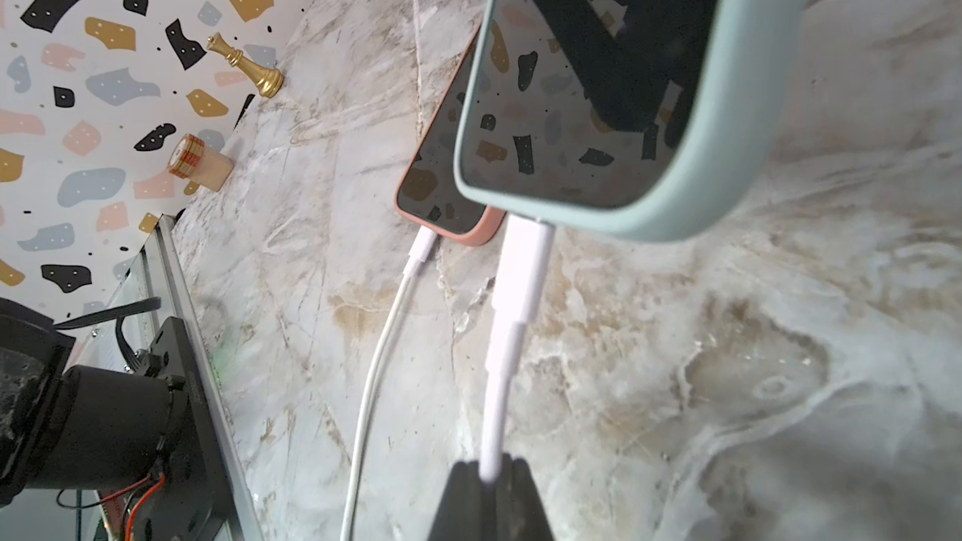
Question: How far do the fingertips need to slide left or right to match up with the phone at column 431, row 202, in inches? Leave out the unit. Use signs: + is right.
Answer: -1.2

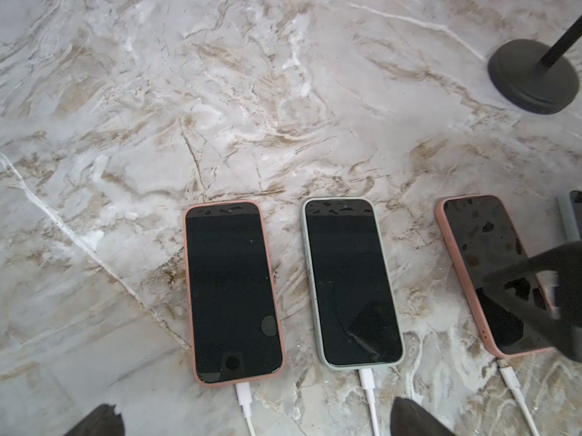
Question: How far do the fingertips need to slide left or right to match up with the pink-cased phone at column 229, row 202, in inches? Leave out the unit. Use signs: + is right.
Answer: -1.0

